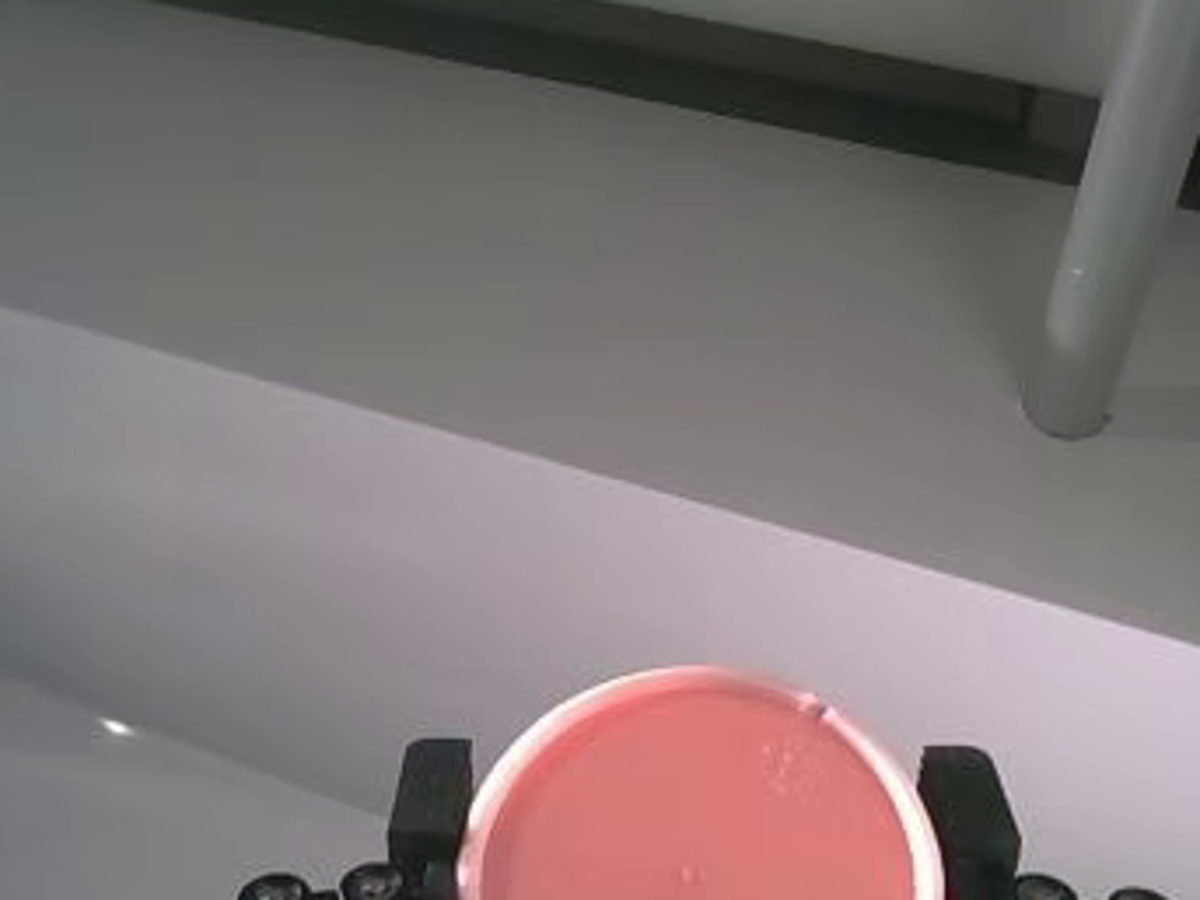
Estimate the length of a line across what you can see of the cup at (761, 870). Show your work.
Real size ≈ 5.2 cm
Endpoints: (460, 870), (942, 870)
Apparent size = 942 − 460 = 482 px
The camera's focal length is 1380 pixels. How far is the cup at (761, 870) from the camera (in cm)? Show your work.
Depth = focal length × real size / apparent size = 1380 × 5.2 / 482 = 14.9 cm
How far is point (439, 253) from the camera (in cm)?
89.1
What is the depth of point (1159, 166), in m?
0.656
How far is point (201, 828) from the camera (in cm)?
122.5
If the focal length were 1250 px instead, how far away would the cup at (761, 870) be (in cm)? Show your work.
Depth = focal length × real size / apparent size = 1250 × 5.2 / 482 = 13.5 cm
